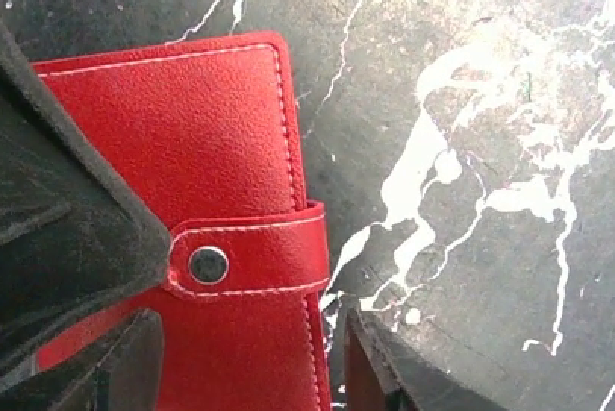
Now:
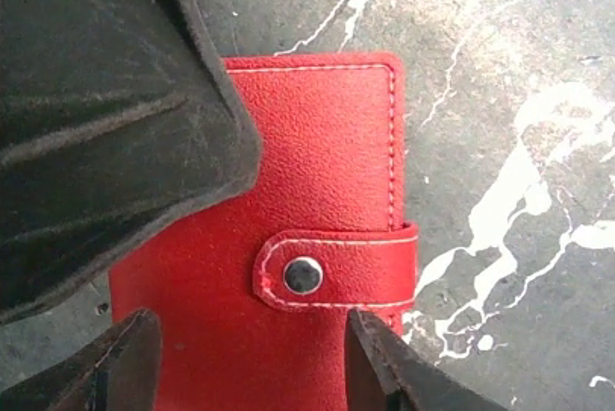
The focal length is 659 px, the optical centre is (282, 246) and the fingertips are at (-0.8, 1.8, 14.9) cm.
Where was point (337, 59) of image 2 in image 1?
[218, 43]
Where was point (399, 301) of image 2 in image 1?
[312, 281]
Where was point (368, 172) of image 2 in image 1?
[265, 154]
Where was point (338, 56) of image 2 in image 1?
[221, 40]
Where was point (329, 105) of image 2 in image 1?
[216, 90]
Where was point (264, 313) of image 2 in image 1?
[175, 306]
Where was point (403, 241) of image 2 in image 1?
[309, 221]
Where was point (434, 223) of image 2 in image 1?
[347, 201]
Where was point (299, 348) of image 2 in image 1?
[218, 338]
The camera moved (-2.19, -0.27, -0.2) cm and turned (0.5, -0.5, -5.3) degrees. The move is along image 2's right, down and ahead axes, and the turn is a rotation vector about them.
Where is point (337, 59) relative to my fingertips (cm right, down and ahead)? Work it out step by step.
In image 1: (218, 43)
Lens distortion: small
With the camera's turn undone = (218, 43) rotated by (-0.5, 0.5, 5.3) degrees = (243, 45)
Parallax in x = 243 - 337 = -94 px
Pixels from centre = 243 - 282 = -39 px
Depth = (focal length × move right - pixels from centre × move ahead) / parallax = (659 × (-2.19) - (-39) × (-0.2)) / (-94) = (-1443.21 - 7.8) / (-94) = -1451.01 / (-94) = 15.4 cm
Right of the camera = (x - centre x) × depth / focal length = (337 - 282) × 15.4 / 659 = 1.3 cm
Down from the camera = (y - centre y) × depth / focal length = (59 - 246) × 15.4 / 659 = -4.4 cm
Offset = (right, down, depth) - fingertips = (1.3, -4.4, 15.4) - (-0.8, 1.8, 14.9) = (2.1, -6.2, 0.5) cm
Would closing now pinch that exact spot? no
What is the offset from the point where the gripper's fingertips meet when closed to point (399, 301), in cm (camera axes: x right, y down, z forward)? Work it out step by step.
In image 1: (312, 281)
Lens distortion: small
With the camera's turn undone = (312, 281) rotated by (-0.5, 0.5, 5.3) degrees = (314, 290)
Parallax in x = 314 - 399 = -85 px
Pixels from centre = 314 - 282 = 32 px
Depth = (focal length × move right - pixels from centre × move ahead) / parallax = (659 × (-2.19) - 32 × (-0.2)) / (-85) = (-1443.21 - (-6.4)) / (-85) = -1436.81 / (-85) = 16.9 cm
Right of the camera = (x - centre x) × depth / focal length = (399 - 282) × 16.9 / 659 = 3.0 cm
Down from the camera = (y - centre y) × depth / focal length = (301 - 246) × 16.9 / 659 = 1.4 cm
Offset = (right, down, depth) - fingertips = (3.0, 1.4, 16.9) - (-0.8, 1.8, 14.9) = (3.8, -0.4, 2.0) cm
Would closing now pinch that exact spot? maybe
